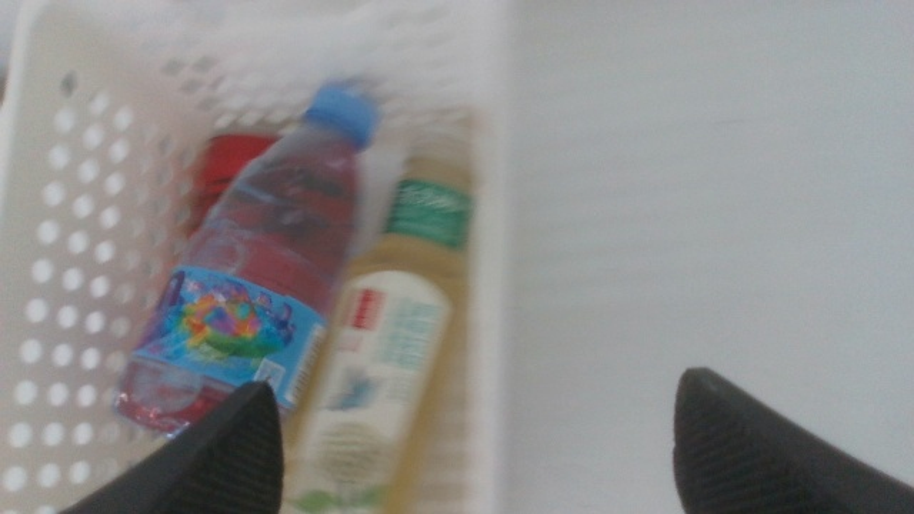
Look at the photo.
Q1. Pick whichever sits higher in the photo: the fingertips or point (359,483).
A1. The fingertips

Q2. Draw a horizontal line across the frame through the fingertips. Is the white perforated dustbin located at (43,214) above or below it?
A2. Above

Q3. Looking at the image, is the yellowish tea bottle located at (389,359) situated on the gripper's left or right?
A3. Left

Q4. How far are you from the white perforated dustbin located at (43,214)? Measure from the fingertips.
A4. Around 20.0 centimetres

